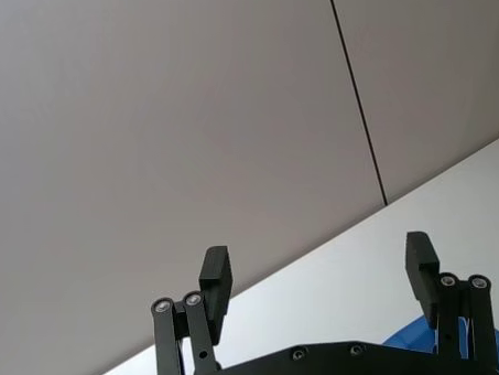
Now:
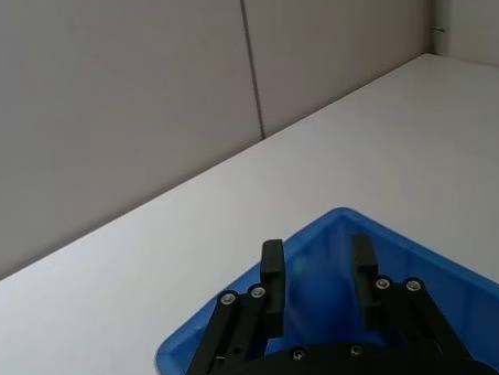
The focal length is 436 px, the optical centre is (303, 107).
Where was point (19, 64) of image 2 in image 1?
[160, 158]
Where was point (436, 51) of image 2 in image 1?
out of view
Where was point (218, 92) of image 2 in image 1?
[334, 163]
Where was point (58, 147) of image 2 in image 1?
[194, 225]
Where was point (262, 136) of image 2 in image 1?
[384, 201]
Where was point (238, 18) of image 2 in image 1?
[348, 91]
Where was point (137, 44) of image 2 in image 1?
[255, 129]
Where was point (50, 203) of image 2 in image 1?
[189, 274]
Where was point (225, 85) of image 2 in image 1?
[340, 156]
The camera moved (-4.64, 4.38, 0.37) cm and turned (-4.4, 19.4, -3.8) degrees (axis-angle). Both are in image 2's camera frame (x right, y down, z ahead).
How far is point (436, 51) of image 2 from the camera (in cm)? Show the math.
Same point in image 1: out of view, so can't triangulate
Depth ≈ 86.1 cm
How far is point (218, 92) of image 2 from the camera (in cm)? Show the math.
Same point in image 1: (334, 163)
Lens distortion: small
With the camera's turn undone = (334, 163) rotated by (4.4, -19.4, 3.8) degrees = (181, 127)
Shift in x = 181 - 218 = -37 px
Pixels from centre = 181 - 303 = -122 px
Depth = (focal length * move right - pixels from centre * move ahead) / shift = (436 * (-4.64) - (-122) * 0.37) / (-37) = (-2023.04 - (-45.14)) / (-37) = -1977.9 / (-37) = 53.5 cm
